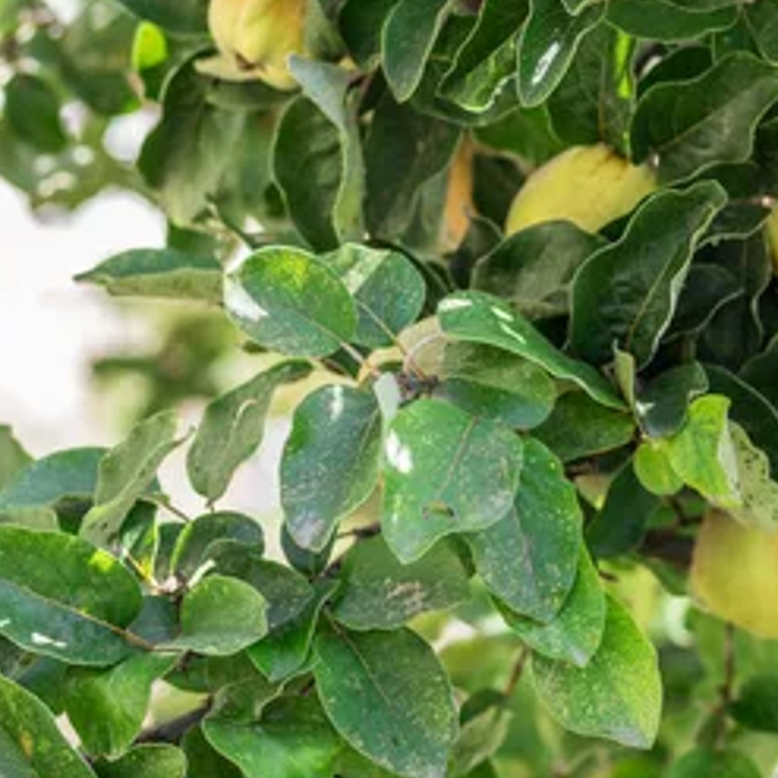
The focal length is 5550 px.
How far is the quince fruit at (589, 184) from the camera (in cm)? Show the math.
Endpoints: (517, 192), (656, 189)
Physical size ≈ 5.4 cm
Size in pixels = √((656 - 517)² + (192 - 189)²) = 139 px
Depth = focal length × physical size / size in pixels = 5550 × 5.4 / 139 = 215.6 cm
